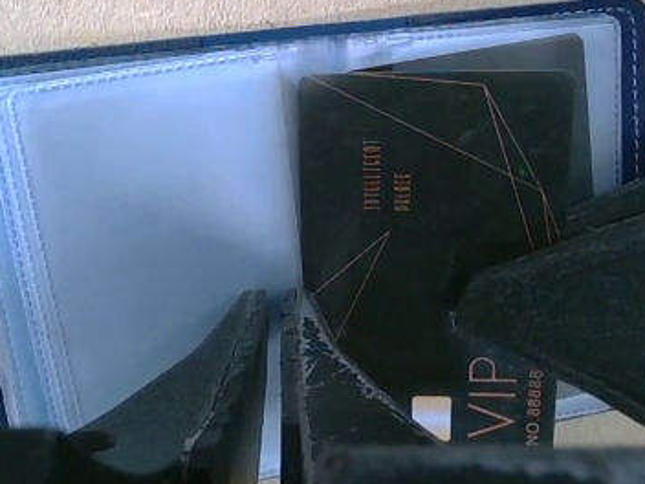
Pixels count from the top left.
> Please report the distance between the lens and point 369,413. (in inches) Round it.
3 in
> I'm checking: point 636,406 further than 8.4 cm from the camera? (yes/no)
Yes
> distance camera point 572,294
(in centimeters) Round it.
13 cm
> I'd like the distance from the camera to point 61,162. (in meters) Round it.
0.14 m
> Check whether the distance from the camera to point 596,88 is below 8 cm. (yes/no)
No
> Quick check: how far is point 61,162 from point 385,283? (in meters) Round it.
0.07 m
